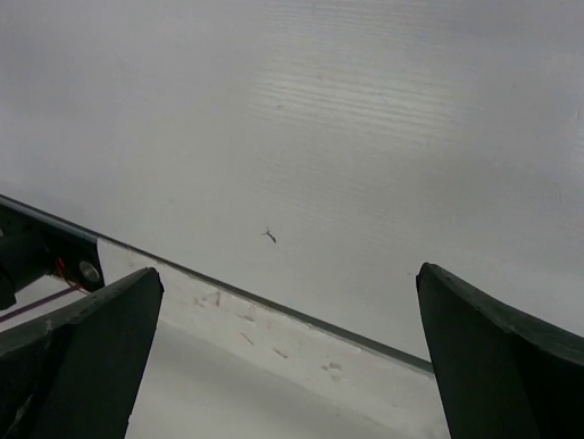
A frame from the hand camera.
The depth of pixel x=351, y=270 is 0.350 meters.
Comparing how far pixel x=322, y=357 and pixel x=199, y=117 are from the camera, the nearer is pixel x=199, y=117.
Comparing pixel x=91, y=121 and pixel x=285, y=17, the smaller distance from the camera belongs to pixel x=285, y=17.
